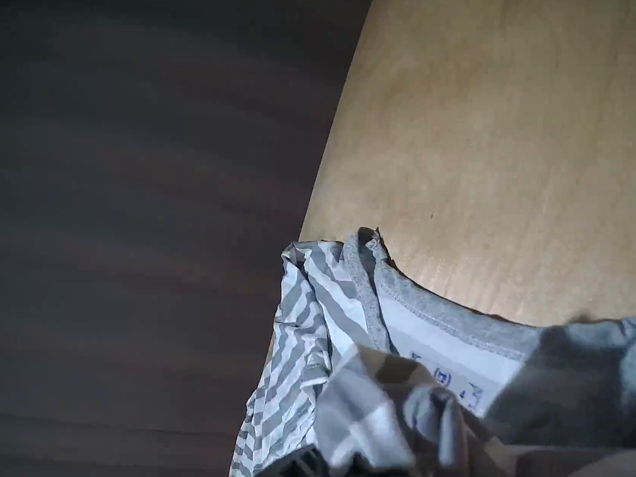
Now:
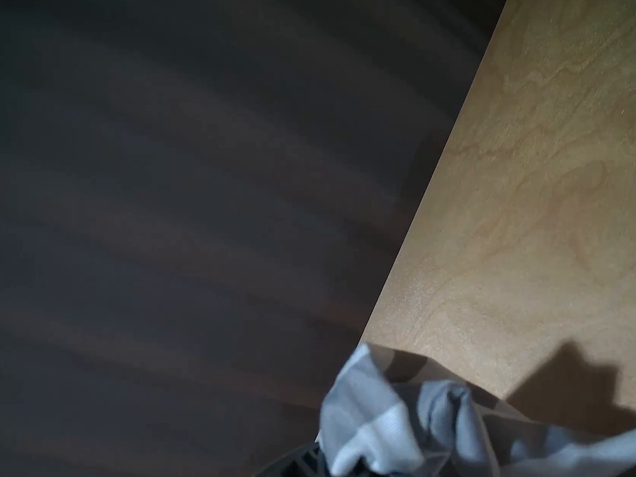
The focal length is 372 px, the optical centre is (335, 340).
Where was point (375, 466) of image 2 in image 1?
moved
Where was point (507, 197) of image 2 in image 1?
[368, 100]
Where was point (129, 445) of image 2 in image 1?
[176, 344]
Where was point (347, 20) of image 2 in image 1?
out of view
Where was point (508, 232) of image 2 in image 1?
[366, 123]
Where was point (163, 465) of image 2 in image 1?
[205, 360]
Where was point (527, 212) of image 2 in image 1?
[374, 108]
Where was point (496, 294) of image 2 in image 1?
[357, 164]
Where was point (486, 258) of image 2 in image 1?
[356, 143]
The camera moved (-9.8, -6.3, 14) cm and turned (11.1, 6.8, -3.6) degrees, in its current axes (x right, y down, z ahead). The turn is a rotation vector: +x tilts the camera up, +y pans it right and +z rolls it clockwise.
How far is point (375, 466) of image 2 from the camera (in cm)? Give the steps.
Same point in image 1: it moved, so can't triangulate
Depth ≈ 9.7 cm
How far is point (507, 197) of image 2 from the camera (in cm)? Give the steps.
Same point in image 1: (368, 100)
Lens distortion: too large to triangulate
Depth ≈ 20.5 cm
